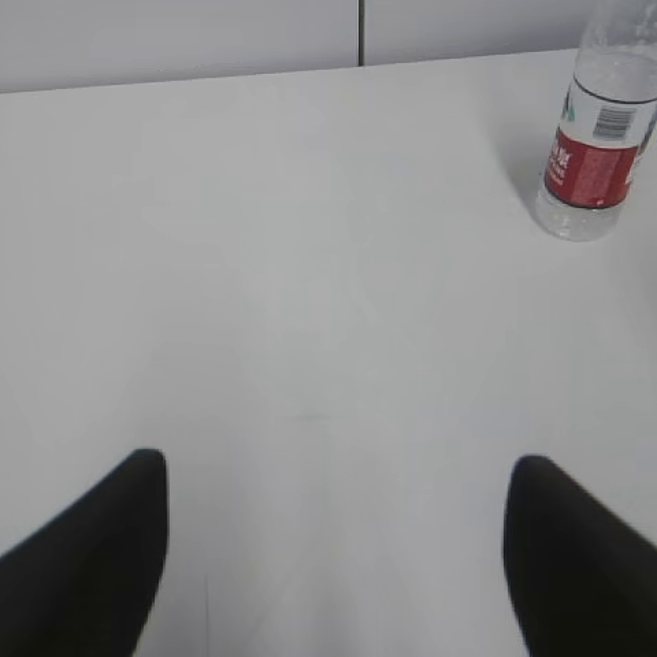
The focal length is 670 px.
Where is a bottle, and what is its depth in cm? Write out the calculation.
Location: (635, 40)
Edge pixels: (567, 94), (653, 128)
Size in the image = √((653 − 567)² + (128 − 94)²) = 92 px
True size ≈ 5.8 cm
Distance from the camera = focal length × true size ÷ size in the image = 670 × 5.8 ÷ 92 = 42.2 cm
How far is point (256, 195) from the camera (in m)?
0.566
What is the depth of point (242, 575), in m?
0.349
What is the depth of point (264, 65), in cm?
71.2
